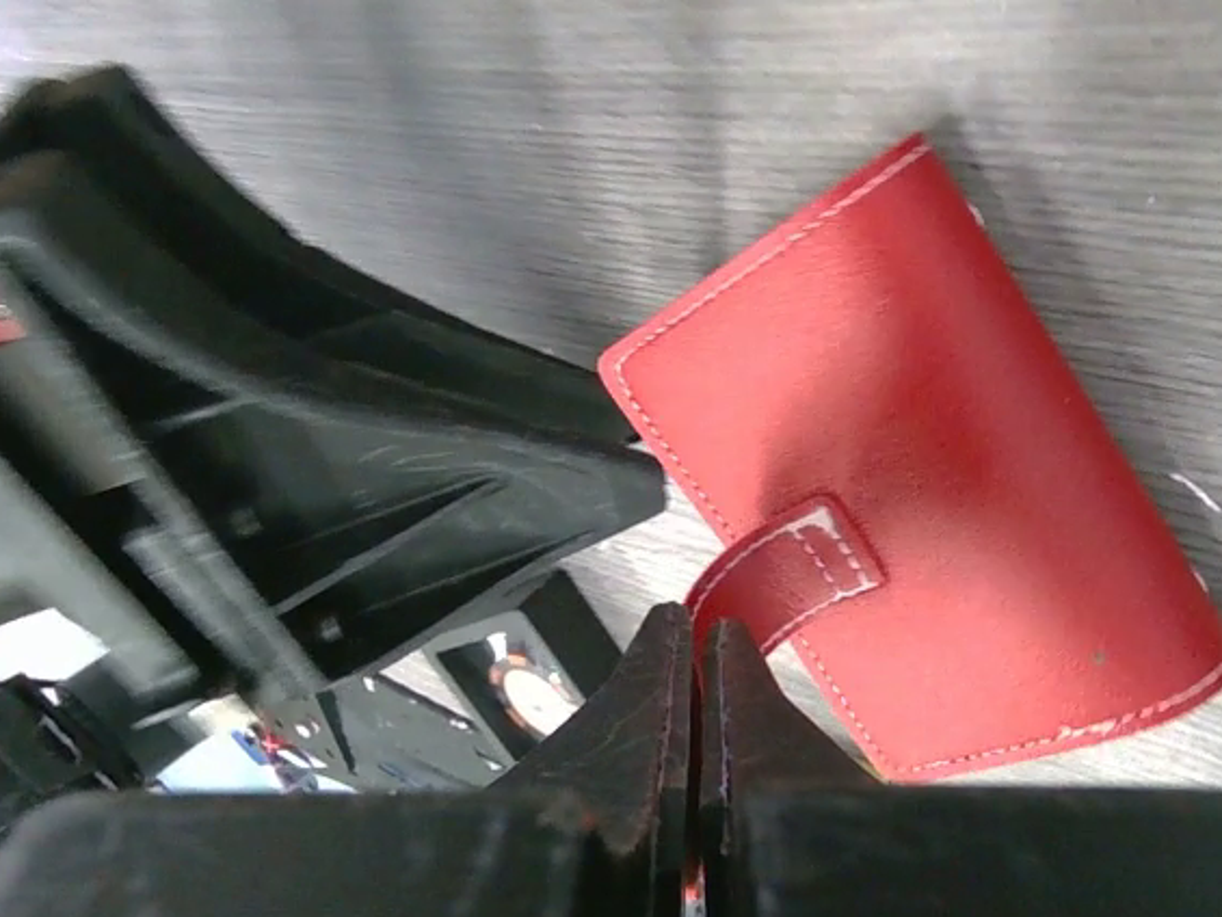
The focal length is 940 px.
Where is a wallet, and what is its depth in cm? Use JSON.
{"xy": [846, 390], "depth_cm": 15.6}
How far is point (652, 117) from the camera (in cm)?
17.5
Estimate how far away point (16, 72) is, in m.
0.288
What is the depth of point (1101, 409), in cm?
15.8
